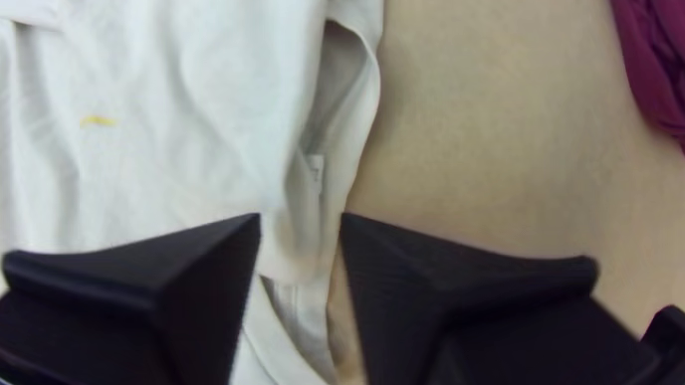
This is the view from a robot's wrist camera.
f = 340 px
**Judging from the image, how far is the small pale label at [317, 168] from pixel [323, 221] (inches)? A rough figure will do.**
1 inch.

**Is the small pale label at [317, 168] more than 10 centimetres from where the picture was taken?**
Yes.

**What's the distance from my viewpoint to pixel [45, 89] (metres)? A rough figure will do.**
0.14 metres.

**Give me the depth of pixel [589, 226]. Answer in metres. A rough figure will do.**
0.15 metres.

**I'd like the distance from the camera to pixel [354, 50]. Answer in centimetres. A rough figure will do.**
15 centimetres.

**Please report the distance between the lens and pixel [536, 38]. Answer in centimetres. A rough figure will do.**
16 centimetres.

